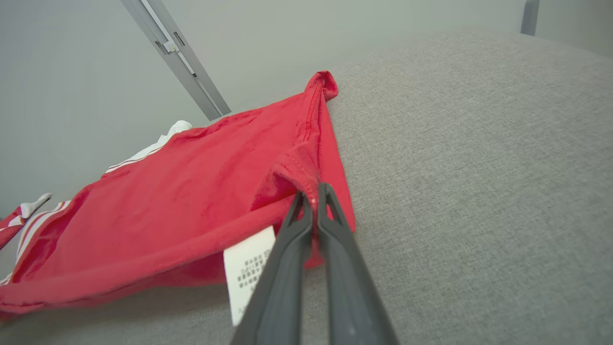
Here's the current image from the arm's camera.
Question: Given 300 millimeters, is the spot at [550, 220] nearer the camera than that?
Answer: Yes.

Question: Work out how far the spot at [220, 183] is from the spot at [550, 220].
Answer: Roughly 257 millimeters.

Question: How far is the spot at [78, 32] located from the spot at [174, 189]?
Answer: Roughly 631 millimeters.

Question: Which one is closer to the lens, the spot at [174, 189] or the spot at [78, 32], in this image?
Answer: The spot at [174, 189].

Question: What's farther from the viewpoint: the spot at [220, 183] or the spot at [489, 170]?
Answer: The spot at [220, 183].

Question: Depth of the spot at [110, 211] from the viewer?
Answer: Roughly 279 millimeters.

